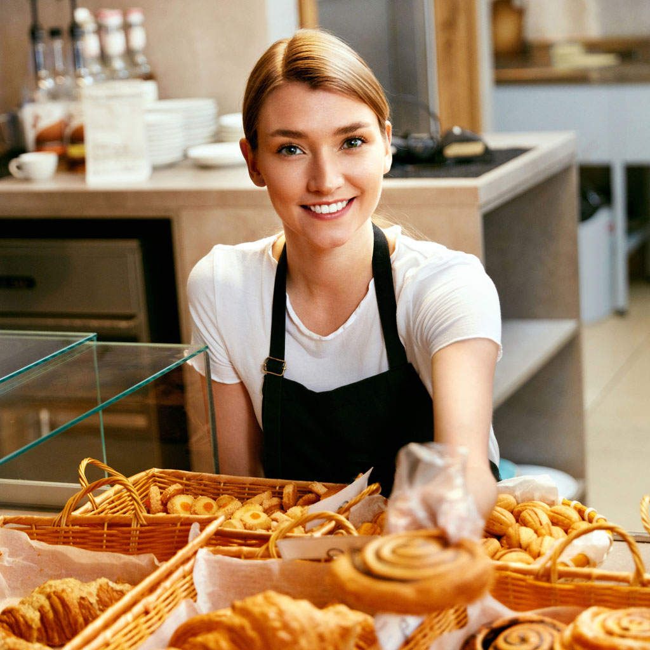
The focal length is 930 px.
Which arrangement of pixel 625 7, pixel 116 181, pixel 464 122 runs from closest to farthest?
pixel 116 181 → pixel 464 122 → pixel 625 7

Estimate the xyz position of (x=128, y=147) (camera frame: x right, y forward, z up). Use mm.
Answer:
(-488, 2307, 440)

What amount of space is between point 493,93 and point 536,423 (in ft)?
7.80

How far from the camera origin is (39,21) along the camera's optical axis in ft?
9.20

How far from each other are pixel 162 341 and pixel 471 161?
0.88m

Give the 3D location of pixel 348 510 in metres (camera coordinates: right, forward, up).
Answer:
(0.03, 1.03, -0.20)

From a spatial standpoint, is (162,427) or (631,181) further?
(631,181)

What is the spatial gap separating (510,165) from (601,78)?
8.41 ft

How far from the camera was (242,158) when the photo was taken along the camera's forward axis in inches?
94.3

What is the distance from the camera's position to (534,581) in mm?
849

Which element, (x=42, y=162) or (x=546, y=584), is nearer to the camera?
(x=546, y=584)

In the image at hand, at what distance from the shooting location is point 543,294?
2574 millimetres

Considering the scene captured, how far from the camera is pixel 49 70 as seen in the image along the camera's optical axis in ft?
8.74

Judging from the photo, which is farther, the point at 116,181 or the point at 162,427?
the point at 116,181

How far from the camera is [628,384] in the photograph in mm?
3729

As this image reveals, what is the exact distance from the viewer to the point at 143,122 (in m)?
2.31

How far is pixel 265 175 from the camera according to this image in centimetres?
130

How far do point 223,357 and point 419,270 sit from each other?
1.15ft

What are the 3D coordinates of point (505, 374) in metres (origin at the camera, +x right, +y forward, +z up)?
(0.43, 2.24, -0.12)

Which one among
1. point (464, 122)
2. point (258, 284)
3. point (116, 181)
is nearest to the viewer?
point (258, 284)

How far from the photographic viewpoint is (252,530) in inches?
38.9

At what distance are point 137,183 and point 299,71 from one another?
1133 mm

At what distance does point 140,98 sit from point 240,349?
1.08 m
